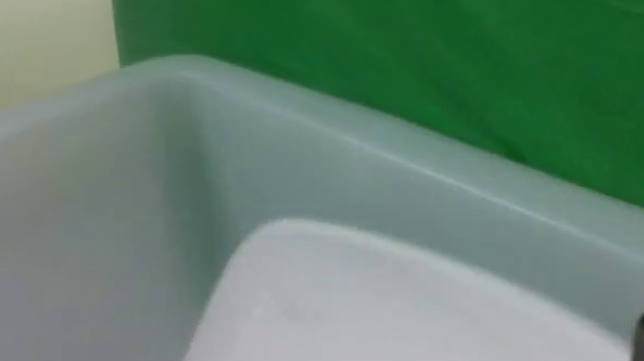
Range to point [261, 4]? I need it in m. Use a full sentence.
From where the picture was taken, point [261, 4] is about 0.397 meters away.
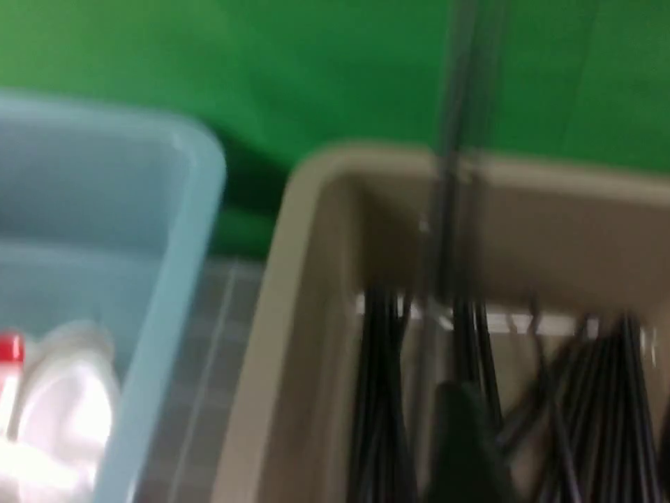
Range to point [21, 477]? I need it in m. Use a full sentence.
From where the picture was taken, point [21, 477] is about 0.238 meters away.
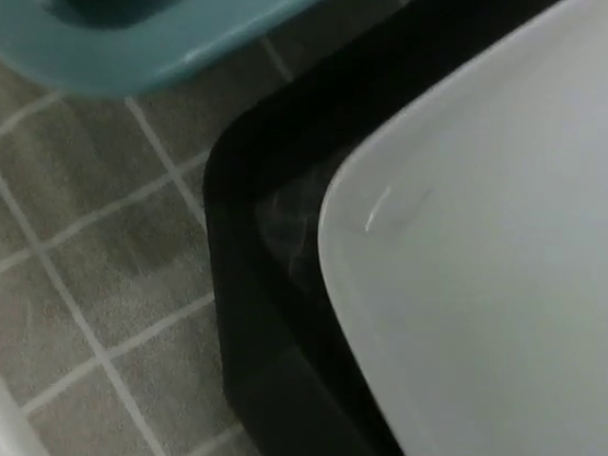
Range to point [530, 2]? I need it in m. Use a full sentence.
From where the picture was taken, point [530, 2] is about 0.329 meters away.
